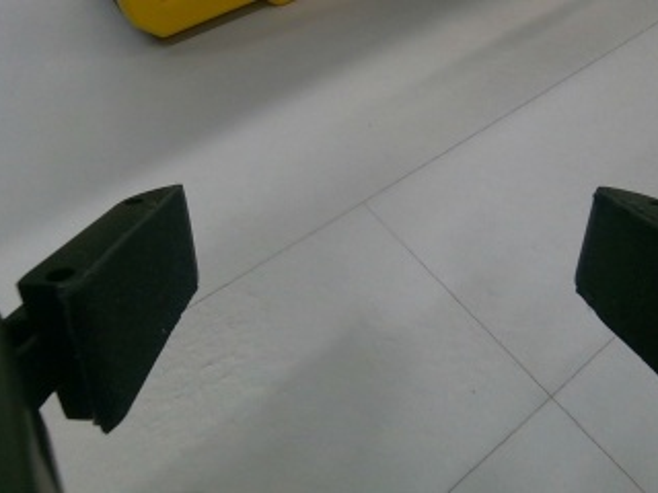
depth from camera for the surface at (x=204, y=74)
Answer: 22.3 cm.
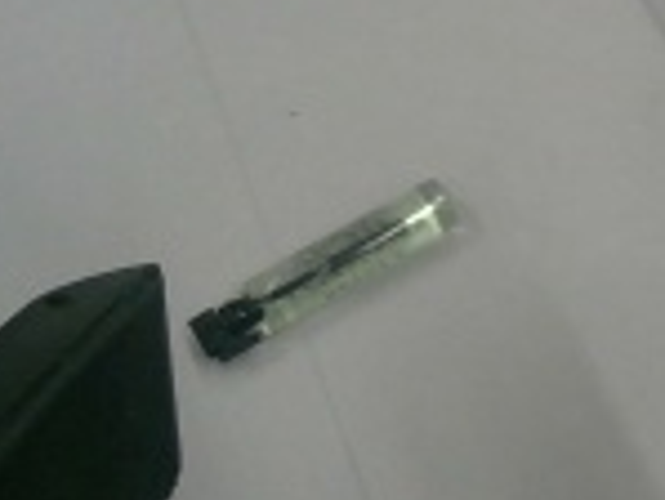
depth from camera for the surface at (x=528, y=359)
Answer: 17.0 cm.
